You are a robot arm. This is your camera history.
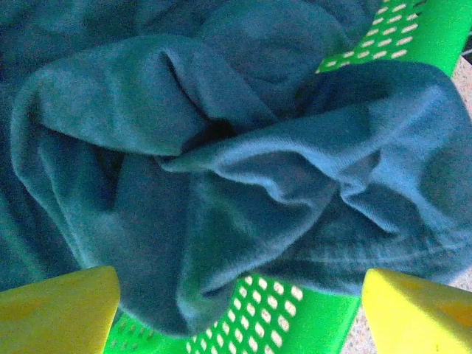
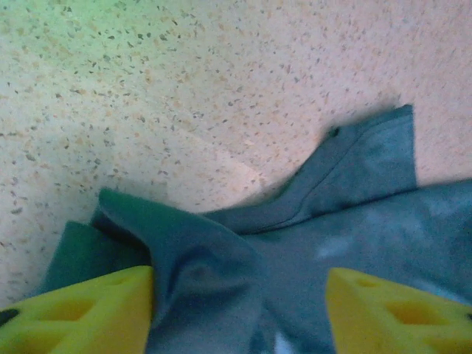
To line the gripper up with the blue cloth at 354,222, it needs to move 88 millimeters to the right.
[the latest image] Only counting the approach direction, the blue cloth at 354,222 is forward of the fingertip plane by 114 millimeters.
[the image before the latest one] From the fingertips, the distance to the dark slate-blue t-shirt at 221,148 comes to 46 millimeters.
